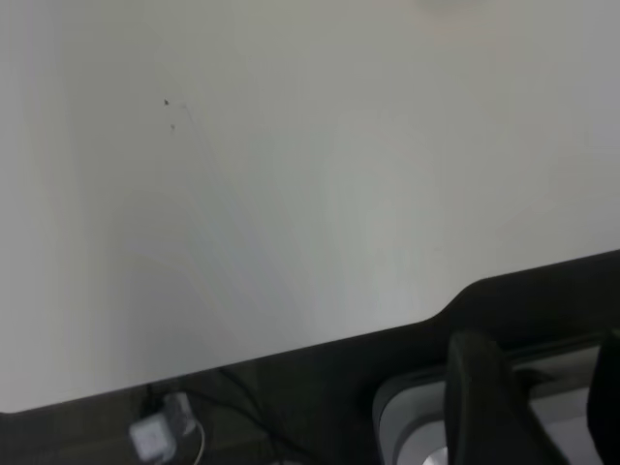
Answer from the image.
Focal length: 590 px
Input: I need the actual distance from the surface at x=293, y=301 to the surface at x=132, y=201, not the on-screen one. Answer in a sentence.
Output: The 3D distance between the surface at x=293, y=301 and the surface at x=132, y=201 comes to 163 mm.
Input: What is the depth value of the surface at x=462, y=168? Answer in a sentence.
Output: As far as I can tell, the surface at x=462, y=168 is 520 mm from the camera.
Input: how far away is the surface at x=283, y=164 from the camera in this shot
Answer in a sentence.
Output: The depth of the surface at x=283, y=164 is 515 mm.
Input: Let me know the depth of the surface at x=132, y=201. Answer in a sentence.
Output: The camera sees the surface at x=132, y=201 at a depth of 512 mm.
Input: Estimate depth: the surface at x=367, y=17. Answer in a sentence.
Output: The distance between the camera and the surface at x=367, y=17 comes out to 513 mm.
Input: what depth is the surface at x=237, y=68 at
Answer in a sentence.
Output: As far as I can tell, the surface at x=237, y=68 is 511 mm from the camera.
